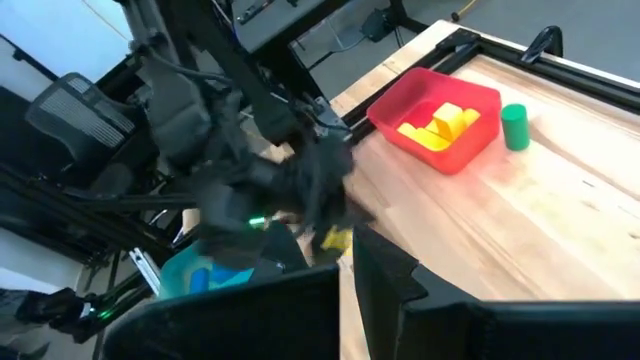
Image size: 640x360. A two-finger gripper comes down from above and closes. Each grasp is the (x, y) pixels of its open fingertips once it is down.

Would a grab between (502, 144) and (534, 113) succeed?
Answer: Yes

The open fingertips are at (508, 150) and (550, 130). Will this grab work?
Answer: No

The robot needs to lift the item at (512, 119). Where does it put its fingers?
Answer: [[496, 137], [535, 117]]

